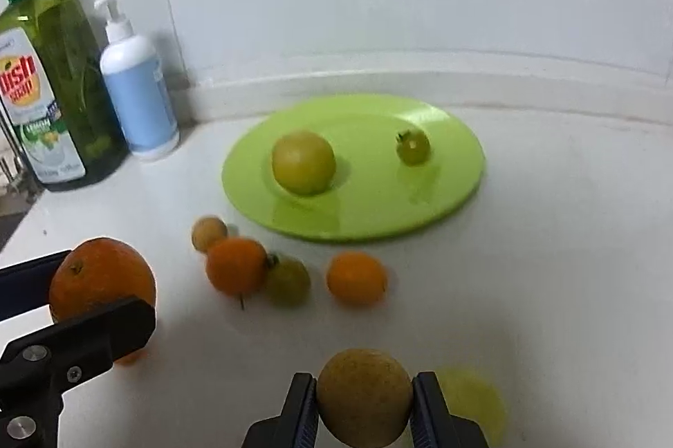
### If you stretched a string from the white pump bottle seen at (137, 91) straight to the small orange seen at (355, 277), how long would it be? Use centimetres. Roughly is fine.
30

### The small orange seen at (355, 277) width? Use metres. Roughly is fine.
0.04

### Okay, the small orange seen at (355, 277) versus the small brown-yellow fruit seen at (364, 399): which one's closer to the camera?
small brown-yellow fruit

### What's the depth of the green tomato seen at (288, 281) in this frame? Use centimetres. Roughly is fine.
26

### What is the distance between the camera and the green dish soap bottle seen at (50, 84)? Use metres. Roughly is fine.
0.30

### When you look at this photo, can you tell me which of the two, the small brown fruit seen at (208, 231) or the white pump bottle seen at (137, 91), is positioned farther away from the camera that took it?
white pump bottle

